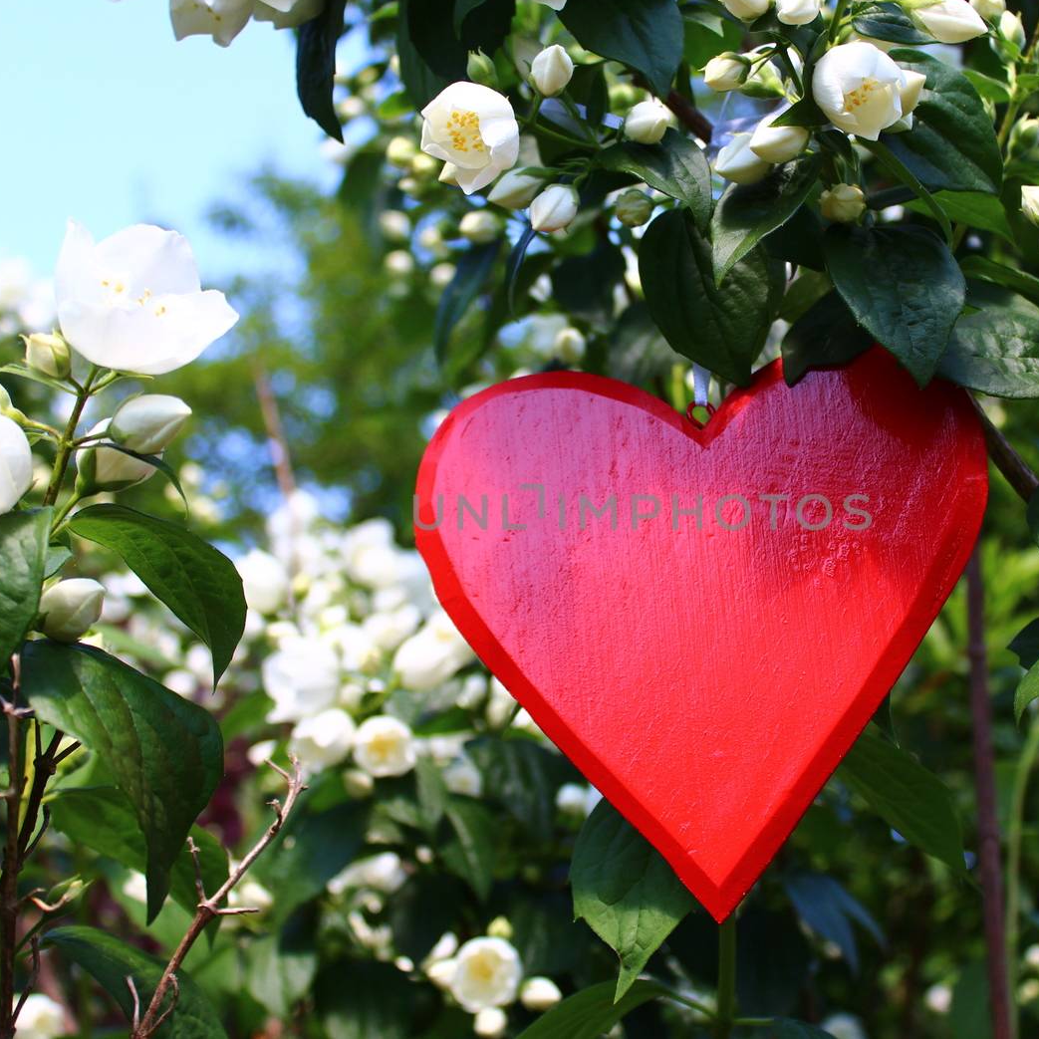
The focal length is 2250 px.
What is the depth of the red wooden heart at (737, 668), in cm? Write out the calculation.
Endpoints: (413, 510), (985, 510)
Physical span ≈ 14.8 cm
Span in pixels = 985 - 413 = 572 px
Distance = focal length · physical span / span in pixels = 2250 · 14.8 / 572 = 58.2 cm
